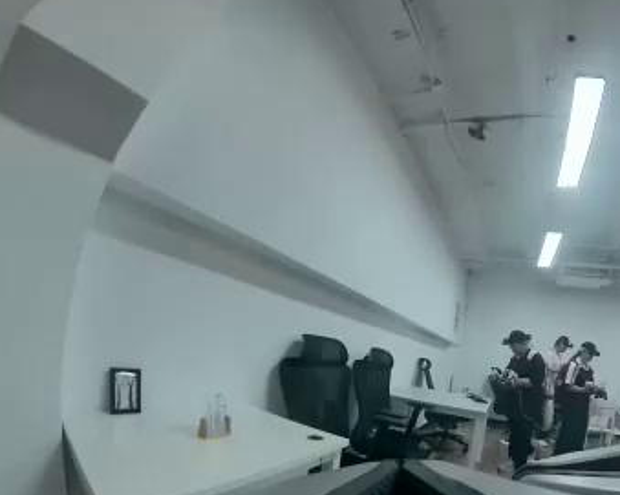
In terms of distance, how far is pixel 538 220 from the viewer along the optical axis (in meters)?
2.868

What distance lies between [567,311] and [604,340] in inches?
32.71

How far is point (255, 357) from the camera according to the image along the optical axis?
1.309 m

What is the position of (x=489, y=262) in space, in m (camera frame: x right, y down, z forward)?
(2.958, 0.114, 4.020)

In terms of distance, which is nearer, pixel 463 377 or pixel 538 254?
pixel 538 254

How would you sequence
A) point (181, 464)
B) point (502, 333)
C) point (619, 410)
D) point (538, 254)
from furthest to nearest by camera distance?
point (502, 333) > point (538, 254) > point (619, 410) > point (181, 464)

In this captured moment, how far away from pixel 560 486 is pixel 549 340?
16.387ft

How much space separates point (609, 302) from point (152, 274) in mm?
5748

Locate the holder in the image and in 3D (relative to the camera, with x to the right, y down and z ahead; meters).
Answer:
(216, 424), at (-0.328, 0.530, 0.776)

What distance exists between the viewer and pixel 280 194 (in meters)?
1.325

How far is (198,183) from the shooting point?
1032 millimetres

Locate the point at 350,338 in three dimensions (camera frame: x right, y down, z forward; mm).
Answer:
(274, 658, 1926)

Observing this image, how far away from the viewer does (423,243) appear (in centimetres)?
275.7

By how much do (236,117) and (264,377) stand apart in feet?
3.844

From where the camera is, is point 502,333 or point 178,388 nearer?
point 178,388

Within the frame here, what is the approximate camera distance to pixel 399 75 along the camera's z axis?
1945 millimetres

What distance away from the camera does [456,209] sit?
10.658 ft

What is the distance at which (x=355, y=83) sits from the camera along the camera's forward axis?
73.39 inches
